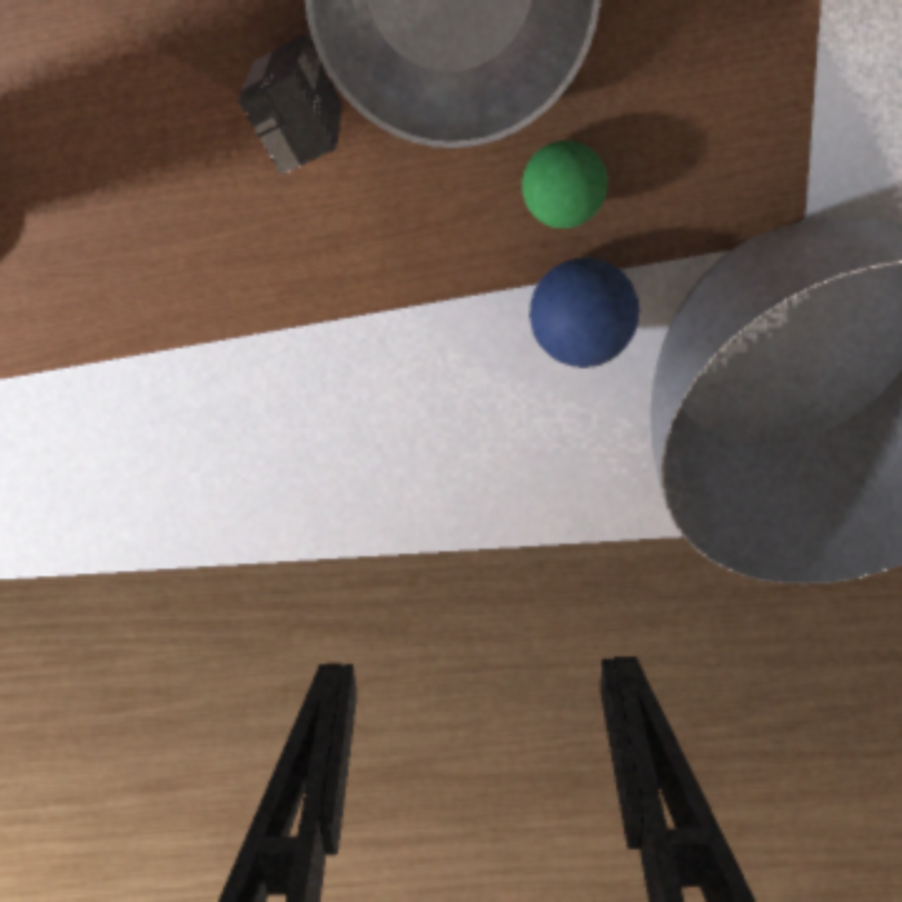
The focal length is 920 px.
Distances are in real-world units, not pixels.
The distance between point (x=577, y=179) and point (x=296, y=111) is 0.127 m.
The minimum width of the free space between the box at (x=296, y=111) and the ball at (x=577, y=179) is 0.087 m.
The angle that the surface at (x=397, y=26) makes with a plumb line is 90 deg.
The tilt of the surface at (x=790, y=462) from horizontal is 65 deg.
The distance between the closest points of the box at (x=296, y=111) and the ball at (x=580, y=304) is 0.123 m.
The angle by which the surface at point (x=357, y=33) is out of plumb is 48 deg.
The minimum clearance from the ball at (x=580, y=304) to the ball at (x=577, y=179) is 0.018 m.
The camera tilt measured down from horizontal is 52 deg.
